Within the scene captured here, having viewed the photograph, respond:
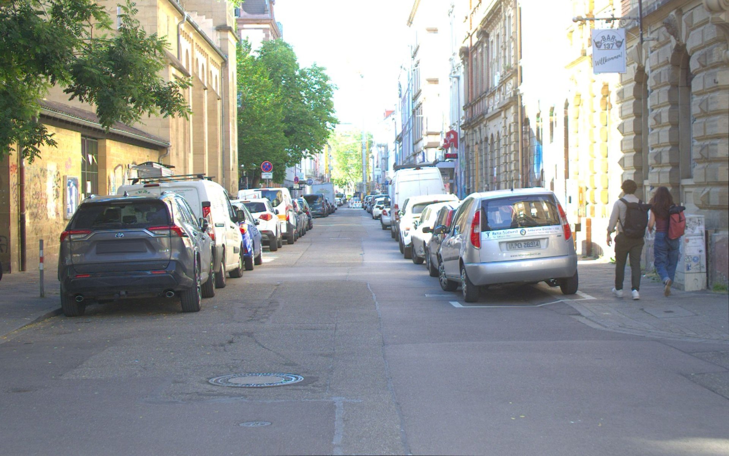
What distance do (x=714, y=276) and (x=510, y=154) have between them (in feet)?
99.8

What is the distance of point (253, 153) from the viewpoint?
76.3 m

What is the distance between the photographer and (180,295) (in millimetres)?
17334

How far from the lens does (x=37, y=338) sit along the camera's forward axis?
49.1 feet

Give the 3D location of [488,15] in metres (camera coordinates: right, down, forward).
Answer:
(5.44, -8.91, 56.15)

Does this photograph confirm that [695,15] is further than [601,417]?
Yes

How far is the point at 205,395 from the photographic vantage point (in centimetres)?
1002

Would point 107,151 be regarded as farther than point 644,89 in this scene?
Yes

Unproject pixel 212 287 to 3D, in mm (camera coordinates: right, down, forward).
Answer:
(-2345, 1001, 20384)

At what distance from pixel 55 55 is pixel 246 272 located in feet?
26.6

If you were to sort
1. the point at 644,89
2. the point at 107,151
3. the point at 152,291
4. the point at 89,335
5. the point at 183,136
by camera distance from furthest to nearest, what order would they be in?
the point at 183,136, the point at 107,151, the point at 644,89, the point at 152,291, the point at 89,335

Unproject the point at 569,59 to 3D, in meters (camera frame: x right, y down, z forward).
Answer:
(5.52, -4.33, 34.69)

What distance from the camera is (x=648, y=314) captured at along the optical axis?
652 inches

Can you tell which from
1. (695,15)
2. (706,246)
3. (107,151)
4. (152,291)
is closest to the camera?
(152,291)

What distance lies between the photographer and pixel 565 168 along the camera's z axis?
36148 millimetres

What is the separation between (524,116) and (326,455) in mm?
35135

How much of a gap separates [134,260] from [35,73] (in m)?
4.54

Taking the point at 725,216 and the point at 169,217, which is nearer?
the point at 169,217

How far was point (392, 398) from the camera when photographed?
979 centimetres

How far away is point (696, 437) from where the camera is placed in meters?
8.24

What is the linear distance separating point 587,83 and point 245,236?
33.4ft

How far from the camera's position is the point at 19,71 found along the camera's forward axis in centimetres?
1854

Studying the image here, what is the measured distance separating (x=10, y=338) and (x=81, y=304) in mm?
2668
